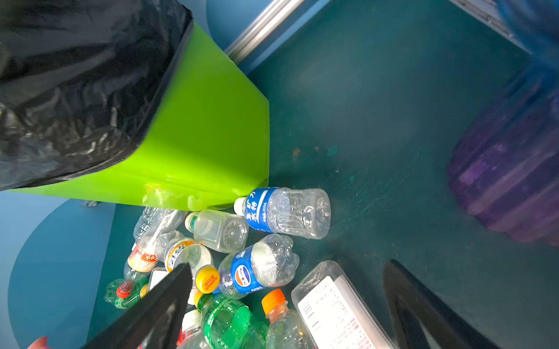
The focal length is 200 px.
Distance and direction, both horizontal and vertical, from the gripper's aim to the white label seen at 334,326? A rough figure will do.
right 57 mm and down 148 mm
how far forward along the gripper's axis is the white label seen at 334,326 relative to the finger tips
A rough figure will do.
47 mm
